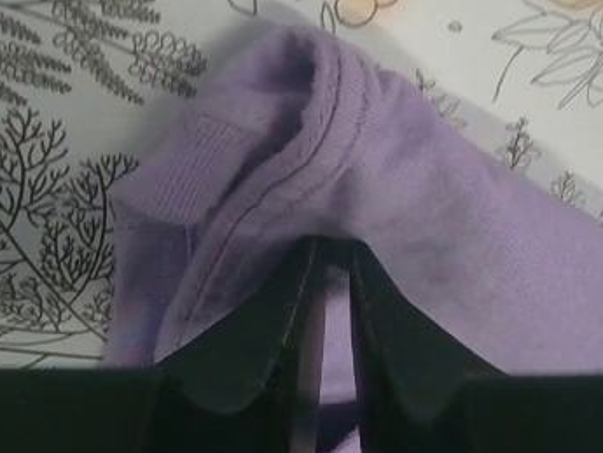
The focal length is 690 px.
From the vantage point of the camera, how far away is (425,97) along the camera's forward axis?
139 mm

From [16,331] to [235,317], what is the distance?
6.1cm

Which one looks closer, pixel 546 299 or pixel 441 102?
pixel 441 102

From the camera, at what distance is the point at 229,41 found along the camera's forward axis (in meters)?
0.117

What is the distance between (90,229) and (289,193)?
0.125 feet

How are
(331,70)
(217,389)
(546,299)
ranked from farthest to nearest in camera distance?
(546,299), (331,70), (217,389)

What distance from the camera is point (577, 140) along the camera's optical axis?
0.536 ft

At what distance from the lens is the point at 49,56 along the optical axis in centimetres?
10.8

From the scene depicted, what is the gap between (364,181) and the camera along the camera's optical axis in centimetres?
13.0

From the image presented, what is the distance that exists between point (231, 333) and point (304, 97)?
0.144 ft

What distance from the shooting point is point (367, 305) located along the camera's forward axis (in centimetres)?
10.5

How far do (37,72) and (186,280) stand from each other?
4.8 centimetres

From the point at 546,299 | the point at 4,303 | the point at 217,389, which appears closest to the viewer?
the point at 217,389

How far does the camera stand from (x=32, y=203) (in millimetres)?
123

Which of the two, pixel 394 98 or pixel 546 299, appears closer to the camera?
pixel 394 98

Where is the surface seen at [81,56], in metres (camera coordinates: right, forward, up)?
(-0.035, 0.110, 0.027)

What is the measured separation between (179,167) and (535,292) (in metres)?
0.093

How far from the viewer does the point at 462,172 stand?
14.1 centimetres

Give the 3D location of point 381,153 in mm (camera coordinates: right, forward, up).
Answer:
(15, 128, 14)

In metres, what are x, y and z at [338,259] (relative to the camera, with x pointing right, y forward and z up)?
(0.008, 0.141, -0.007)

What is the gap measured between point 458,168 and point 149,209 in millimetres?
62

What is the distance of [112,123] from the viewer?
11.9 cm
